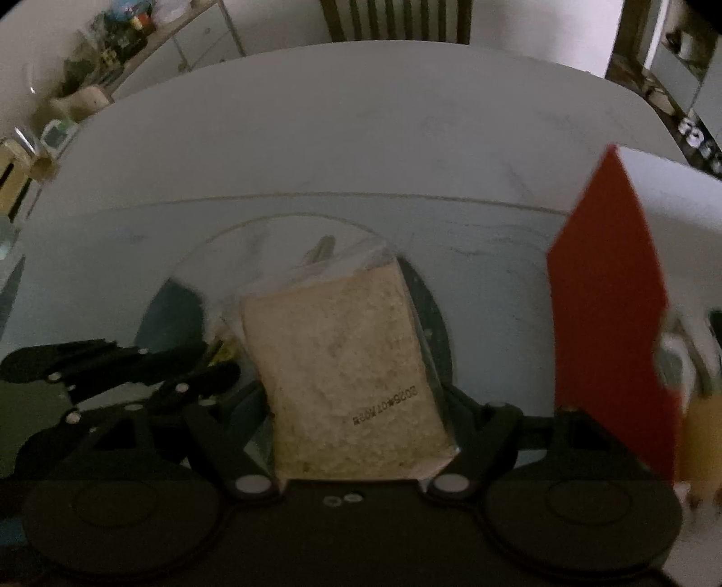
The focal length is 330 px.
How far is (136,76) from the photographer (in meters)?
0.521

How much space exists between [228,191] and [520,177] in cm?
26.0

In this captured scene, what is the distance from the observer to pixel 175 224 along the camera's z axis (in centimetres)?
28.0

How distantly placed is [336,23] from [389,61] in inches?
28.76

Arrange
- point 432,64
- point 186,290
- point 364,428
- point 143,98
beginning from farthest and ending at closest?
1. point 143,98
2. point 432,64
3. point 186,290
4. point 364,428

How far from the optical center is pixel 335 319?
12.7 centimetres

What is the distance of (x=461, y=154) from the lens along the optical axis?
0.852 ft

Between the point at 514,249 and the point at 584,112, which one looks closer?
the point at 514,249

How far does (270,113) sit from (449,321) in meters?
0.297

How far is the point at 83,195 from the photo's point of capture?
0.348 meters

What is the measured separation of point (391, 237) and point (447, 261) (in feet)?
0.143

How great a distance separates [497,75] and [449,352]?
0.343 metres

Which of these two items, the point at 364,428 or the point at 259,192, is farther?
the point at 259,192

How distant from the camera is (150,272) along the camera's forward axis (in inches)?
10.37

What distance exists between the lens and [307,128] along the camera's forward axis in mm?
300

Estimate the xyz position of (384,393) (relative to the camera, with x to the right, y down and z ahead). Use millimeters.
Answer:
(11, 30, 117)

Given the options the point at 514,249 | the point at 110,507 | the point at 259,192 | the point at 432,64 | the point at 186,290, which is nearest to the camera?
the point at 110,507

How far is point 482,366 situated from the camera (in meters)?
0.195

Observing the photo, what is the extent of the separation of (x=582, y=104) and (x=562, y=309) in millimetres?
294

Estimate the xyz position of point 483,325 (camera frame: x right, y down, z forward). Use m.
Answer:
(0.083, 0.009, 0.204)

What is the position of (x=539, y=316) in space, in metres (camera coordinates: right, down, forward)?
(0.123, 0.004, 0.200)

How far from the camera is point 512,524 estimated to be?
0.140 ft

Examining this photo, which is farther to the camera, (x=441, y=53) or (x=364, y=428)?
(x=441, y=53)
